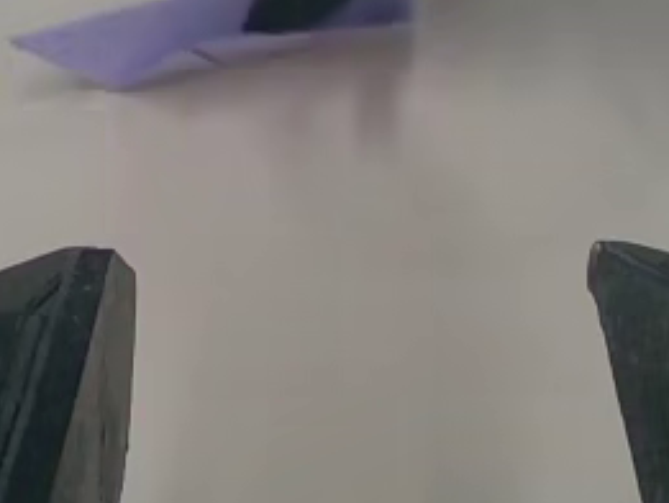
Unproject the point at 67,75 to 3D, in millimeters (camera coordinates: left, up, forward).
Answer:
(101, 66, 375)

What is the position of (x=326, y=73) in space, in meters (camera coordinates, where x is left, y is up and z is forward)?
(0.003, 0.062, 0.349)

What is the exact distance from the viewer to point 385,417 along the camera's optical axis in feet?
0.824

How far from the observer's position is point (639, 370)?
92 mm

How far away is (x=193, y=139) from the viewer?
1.101 ft

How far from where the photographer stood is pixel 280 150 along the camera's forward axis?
0.326 metres

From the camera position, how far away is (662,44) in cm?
33.6

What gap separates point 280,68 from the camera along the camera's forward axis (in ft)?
1.164

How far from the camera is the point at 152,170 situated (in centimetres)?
32.8

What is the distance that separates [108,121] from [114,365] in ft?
0.907

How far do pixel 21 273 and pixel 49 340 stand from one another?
0.013 m

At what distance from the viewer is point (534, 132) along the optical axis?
1.037 ft

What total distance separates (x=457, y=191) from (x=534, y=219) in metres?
0.025

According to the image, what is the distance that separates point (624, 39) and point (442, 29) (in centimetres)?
6.1

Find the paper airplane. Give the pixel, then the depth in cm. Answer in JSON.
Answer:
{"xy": [196, 32], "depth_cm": 36.5}
